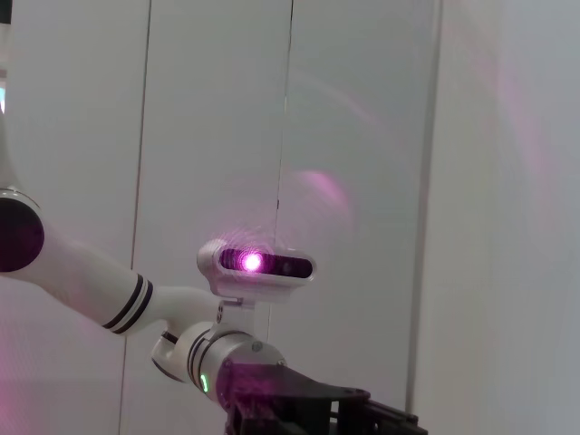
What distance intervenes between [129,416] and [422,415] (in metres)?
0.735

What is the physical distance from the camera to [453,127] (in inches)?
47.65

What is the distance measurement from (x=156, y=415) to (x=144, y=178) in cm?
60.7

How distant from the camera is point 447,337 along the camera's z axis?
1182 mm

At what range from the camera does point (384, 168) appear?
1.379 m

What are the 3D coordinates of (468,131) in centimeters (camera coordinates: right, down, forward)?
(35.0, -17.9, 112.0)

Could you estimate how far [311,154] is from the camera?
1.377 metres

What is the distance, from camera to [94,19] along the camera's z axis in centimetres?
135.5

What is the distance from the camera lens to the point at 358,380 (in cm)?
139.6

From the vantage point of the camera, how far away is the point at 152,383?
55.57 inches

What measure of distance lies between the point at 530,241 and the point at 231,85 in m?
0.818

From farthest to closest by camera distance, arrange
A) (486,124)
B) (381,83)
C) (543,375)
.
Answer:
(381,83) → (486,124) → (543,375)

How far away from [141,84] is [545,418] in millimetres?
1121

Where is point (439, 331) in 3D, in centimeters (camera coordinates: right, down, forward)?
(32.0, 24.8, 122.8)

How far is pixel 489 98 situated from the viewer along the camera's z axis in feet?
3.381

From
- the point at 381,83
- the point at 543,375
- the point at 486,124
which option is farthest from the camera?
the point at 381,83

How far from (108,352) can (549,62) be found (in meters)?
1.177

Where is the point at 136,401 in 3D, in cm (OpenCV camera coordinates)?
(-40.8, 46.5, 141.3)

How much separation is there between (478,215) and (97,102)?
3.074 feet

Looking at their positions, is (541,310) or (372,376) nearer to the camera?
(541,310)

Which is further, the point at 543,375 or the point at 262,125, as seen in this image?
the point at 262,125

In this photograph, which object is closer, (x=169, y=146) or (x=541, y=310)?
(x=541, y=310)

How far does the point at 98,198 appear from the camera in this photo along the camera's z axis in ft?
4.519
